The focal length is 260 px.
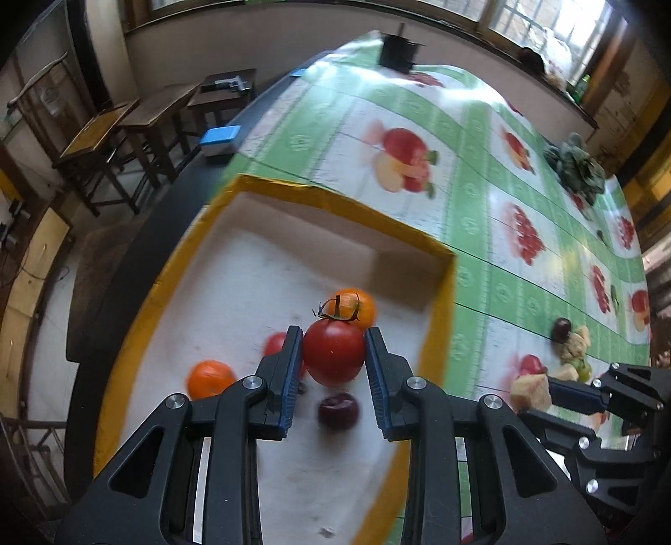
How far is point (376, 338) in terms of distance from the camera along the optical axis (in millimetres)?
107

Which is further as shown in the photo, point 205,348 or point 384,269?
point 384,269

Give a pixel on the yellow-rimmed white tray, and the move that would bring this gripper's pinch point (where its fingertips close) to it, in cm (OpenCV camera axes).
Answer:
(443, 319), offset (7.7, -0.3, 3.5)

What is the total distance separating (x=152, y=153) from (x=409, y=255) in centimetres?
158.3

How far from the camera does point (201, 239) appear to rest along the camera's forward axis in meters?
0.174

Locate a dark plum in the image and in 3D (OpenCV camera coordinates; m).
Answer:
[338,411], at (0.004, 0.085, 0.144)

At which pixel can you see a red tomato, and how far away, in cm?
(334, 354), 10.6 cm

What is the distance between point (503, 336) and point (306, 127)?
0.285 metres

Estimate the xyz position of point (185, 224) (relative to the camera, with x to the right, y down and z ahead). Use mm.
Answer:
(-136, -45, 210)

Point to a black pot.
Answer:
(396, 50)

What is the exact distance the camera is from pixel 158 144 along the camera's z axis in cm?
81.5

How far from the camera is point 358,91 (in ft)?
0.838

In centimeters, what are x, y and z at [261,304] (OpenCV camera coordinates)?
(-5.2, 2.2, 18.4)

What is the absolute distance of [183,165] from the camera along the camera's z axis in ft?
3.642

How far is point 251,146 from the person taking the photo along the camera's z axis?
0.219m

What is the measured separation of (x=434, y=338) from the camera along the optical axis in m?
0.164

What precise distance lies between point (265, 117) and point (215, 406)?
10.16 inches

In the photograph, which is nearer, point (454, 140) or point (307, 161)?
point (307, 161)

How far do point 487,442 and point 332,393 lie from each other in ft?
0.429

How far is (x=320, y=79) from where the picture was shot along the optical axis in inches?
10.00

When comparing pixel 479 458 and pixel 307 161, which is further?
pixel 307 161
